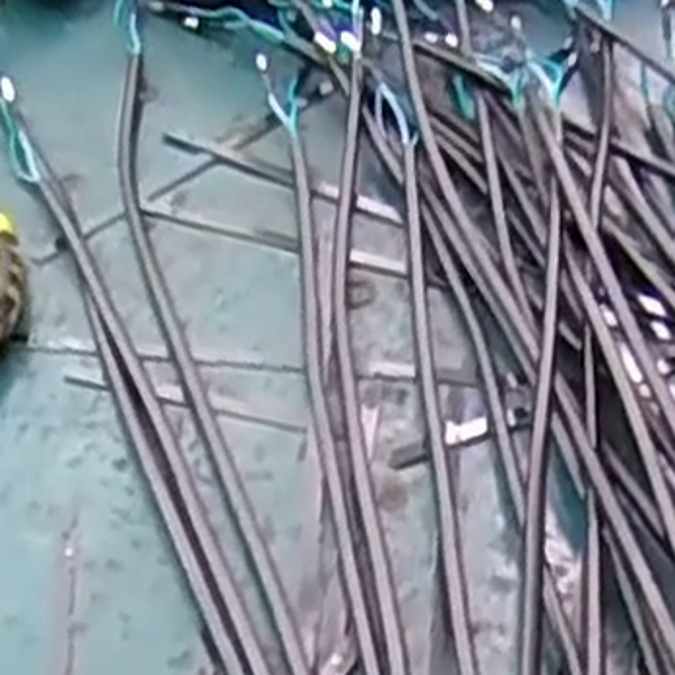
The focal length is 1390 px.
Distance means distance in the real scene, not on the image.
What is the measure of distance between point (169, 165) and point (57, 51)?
7.4 cm

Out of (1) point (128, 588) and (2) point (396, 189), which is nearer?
(1) point (128, 588)

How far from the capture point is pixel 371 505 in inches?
13.68

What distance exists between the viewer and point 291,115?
0.457 m

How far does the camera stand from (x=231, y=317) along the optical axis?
0.399 metres

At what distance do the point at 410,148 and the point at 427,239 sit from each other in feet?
0.110

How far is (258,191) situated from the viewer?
0.442m

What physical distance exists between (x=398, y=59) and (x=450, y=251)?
0.087m

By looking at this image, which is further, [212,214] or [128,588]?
[212,214]

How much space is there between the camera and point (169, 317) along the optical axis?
400 millimetres

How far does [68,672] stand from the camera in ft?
1.045

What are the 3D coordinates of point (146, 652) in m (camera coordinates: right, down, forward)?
(-0.043, 0.071, 0.321)

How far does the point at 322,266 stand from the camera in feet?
1.350

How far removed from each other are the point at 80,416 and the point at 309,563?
0.263 feet

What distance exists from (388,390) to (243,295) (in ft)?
0.186

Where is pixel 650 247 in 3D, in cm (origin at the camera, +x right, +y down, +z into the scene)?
(9.3, -2.7, 40.4)

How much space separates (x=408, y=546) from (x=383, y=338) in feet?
0.241

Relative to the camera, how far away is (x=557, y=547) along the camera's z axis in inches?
13.29

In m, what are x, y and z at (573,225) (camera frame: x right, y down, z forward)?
(0.065, -0.031, 0.378)

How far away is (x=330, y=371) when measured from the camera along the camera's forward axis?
38.2cm
